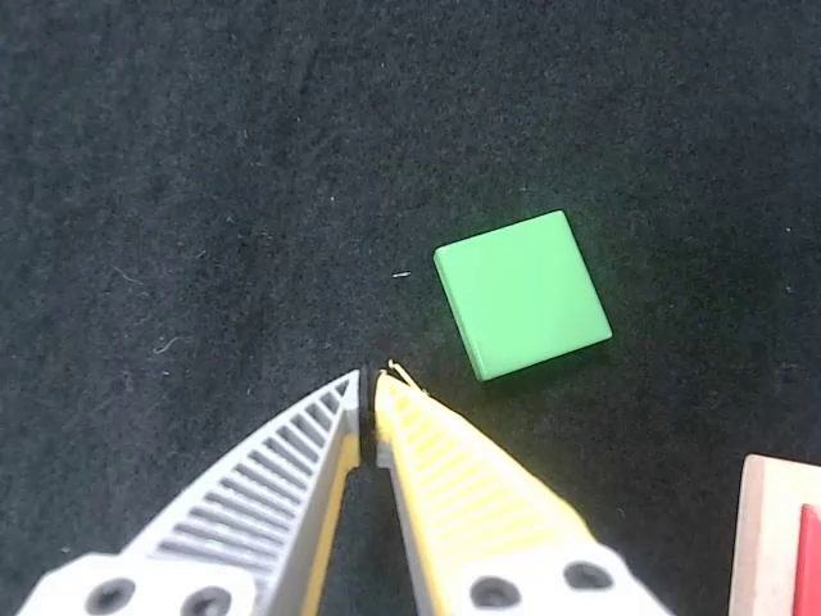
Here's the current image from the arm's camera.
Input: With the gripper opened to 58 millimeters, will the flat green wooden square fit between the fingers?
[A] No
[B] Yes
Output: [B] Yes
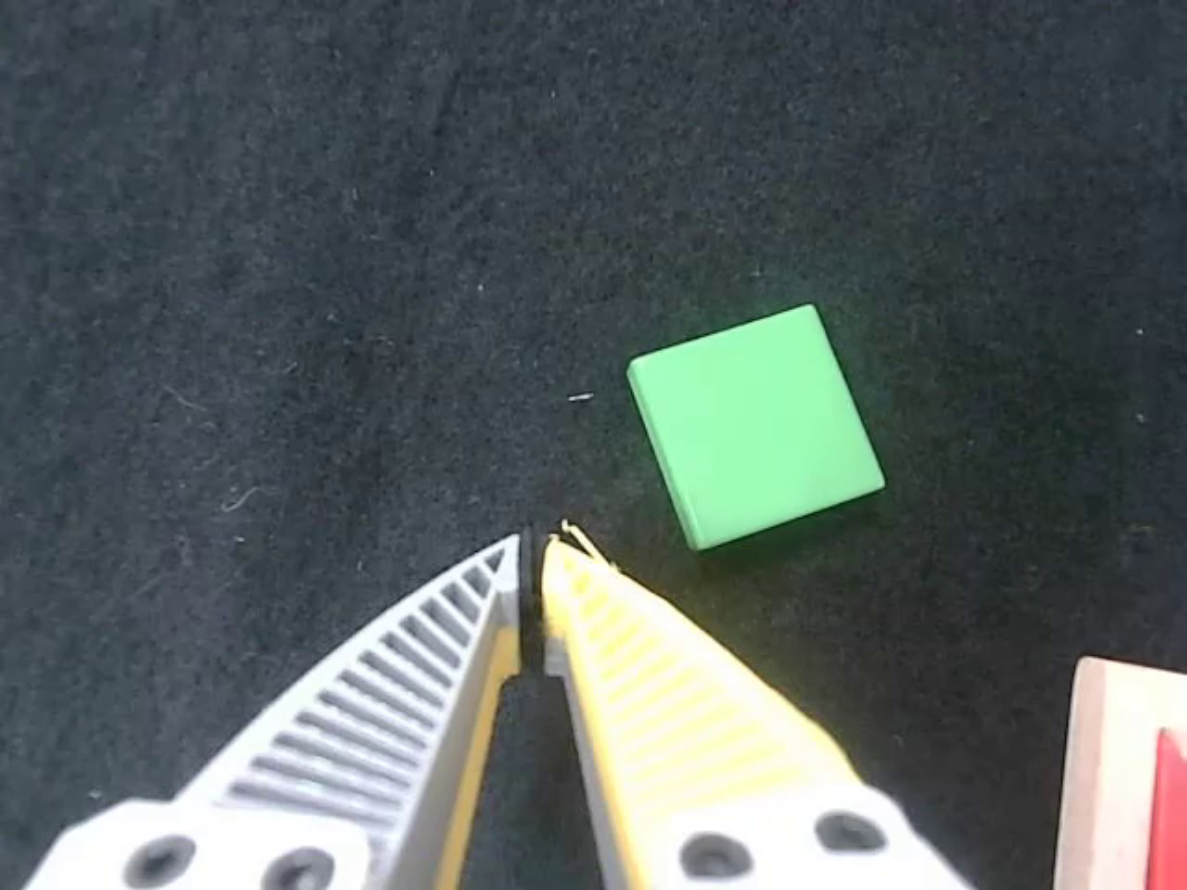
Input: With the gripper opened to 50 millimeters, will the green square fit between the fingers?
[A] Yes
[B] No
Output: [A] Yes
